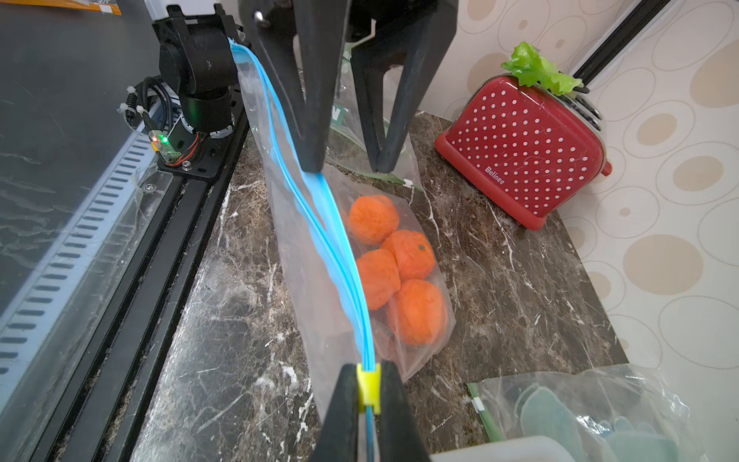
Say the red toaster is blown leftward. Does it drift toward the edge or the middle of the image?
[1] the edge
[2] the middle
2
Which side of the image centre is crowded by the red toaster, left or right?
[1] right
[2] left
1
